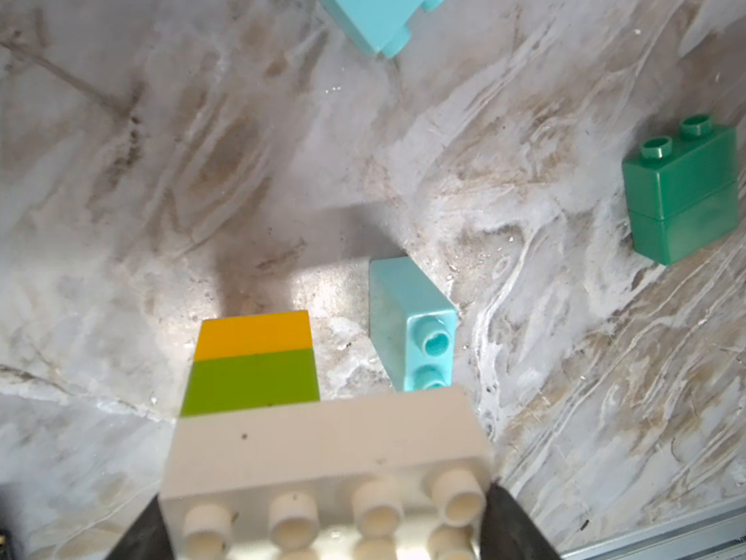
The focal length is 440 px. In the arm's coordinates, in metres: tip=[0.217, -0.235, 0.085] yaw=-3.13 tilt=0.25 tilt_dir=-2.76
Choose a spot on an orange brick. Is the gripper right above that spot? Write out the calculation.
Orange brick: pixel (255, 335)
Going straight down, the gripper lands at: (332, 511)
Offset right in the image ≈ -0.012 m
Offset up in the image ≈ 0.020 m
Image right, in the arm's axes = (cos(yaw), sin(yaw)) = (cos(-3.13), sin(-3.13)) = (-1.000, -0.012)
Image up, in the arm's axes = (-sin(yaw), cos(yaw)) = (0.012, -1.000)
Move = offset right * image right + offset up * image up = -0.012 * (-1.000, -0.012) + 0.020 * (0.012, -1.000) = (0.012, -0.020) m
Target = tip + move = (0.217, -0.235) + (0.012, -0.020) = (0.229, -0.255) m
Distance to move = sqrt(0.012^2 + (-0.020)^2) = 0.023 m
Lined up (within 0.02 m)? 0.023 >= 0.02, so no
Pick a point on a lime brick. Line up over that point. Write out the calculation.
Lime brick: pixel (252, 384)
Going straight down, the gripper lands at: (332, 511)
Offset right in the image ≈ -0.015 m
Offset up in the image ≈ 0.019 m
Image right, in the arm's axes = (cos(yaw), sin(yaw)) = (cos(-3.13), sin(-3.13)) = (-1.000, -0.012)
Image up, in the arm's axes = (-sin(yaw), cos(yaw)) = (0.012, -1.000)
Move = offset right * image right + offset up * image up = -0.015 * (-1.000, -0.012) + 0.019 * (0.012, -1.000) = (0.015, -0.019) m
Target = tip + move = (0.217, -0.235) + (0.015, -0.019) = (0.232, -0.254) m
Distance to move = sqrt(0.015^2 + (-0.019)^2) = 0.024 m
Lined up before the move (within 0.02 m)? 0.024 >= 0.02, so no
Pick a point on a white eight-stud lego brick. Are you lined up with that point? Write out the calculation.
White eight-stud lego brick: pixel (317, 466)
Going straight down, the gripper lands at: (332, 511)
Offset right in the image ≈ -0.004 m
Offset up in the image ≈ 0.018 m
Image right, in the arm's axes = (cos(yaw), sin(yaw)) = (cos(-3.13), sin(-3.13)) = (-1.000, -0.012)
Image up, in the arm's axes = (-sin(yaw), cos(yaw)) = (0.012, -1.000)
Move = offset right * image right + offset up * image up = -0.004 * (-1.000, -0.012) + 0.018 * (0.012, -1.000) = (0.004, -0.018) m
Target = tip + move = (0.217, -0.235) + (0.004, -0.018) = (0.221, -0.253) m
Distance to move = sqrt(0.004^2 + (-0.018)^2) = 0.018 m
Lined up (within 0.02 m)? 0.018 < 0.02, so yes
